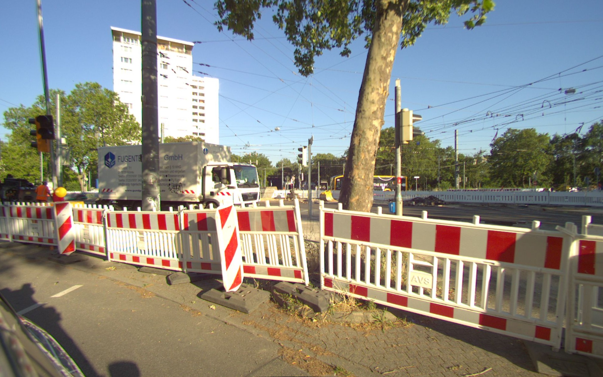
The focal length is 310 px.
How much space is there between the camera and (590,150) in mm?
72269

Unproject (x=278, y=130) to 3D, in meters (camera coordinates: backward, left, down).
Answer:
(-41.59, 2.42, -7.39)

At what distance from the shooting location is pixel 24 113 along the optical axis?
4480cm

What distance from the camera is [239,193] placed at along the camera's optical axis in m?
13.1

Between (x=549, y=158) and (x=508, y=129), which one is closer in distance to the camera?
(x=508, y=129)

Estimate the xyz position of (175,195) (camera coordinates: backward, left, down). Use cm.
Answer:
(-1371, 533, 34)

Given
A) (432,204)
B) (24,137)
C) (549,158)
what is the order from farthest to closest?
(549,158) → (24,137) → (432,204)

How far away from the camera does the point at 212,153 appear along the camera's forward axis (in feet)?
47.0

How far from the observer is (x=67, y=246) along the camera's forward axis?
6471 mm

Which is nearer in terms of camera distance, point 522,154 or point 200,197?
point 200,197

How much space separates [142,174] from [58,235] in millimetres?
8560

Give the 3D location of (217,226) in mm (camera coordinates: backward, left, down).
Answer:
(-11792, 2970, 1423)

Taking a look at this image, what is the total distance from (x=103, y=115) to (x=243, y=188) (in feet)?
154

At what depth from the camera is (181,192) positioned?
13639 mm

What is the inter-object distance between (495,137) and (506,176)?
5497 cm

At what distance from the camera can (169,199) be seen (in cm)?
1387

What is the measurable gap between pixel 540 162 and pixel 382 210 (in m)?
55.2

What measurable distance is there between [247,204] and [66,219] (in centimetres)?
765

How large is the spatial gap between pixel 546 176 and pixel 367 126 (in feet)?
303

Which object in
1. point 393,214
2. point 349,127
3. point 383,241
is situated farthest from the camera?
point 393,214

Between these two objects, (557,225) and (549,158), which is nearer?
(557,225)

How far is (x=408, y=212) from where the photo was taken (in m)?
18.8

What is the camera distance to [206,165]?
45.6 ft
